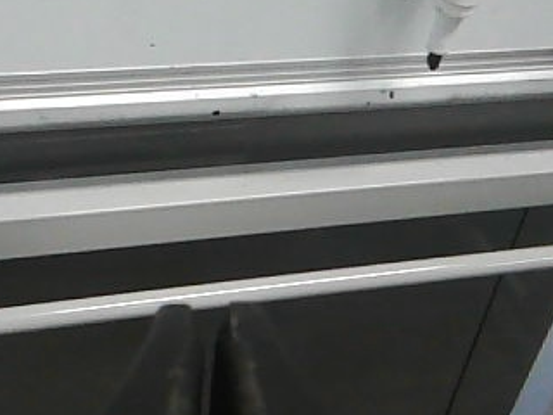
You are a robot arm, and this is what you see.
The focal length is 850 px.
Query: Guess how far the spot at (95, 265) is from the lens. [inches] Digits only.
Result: 12.8
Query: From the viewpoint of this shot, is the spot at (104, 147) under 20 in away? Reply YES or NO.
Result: YES.
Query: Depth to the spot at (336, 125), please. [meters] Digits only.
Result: 0.310
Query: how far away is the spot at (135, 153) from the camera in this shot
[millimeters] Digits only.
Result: 294
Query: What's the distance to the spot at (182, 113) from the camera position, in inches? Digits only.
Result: 10.9
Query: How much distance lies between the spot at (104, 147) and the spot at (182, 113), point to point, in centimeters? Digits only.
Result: 3.1
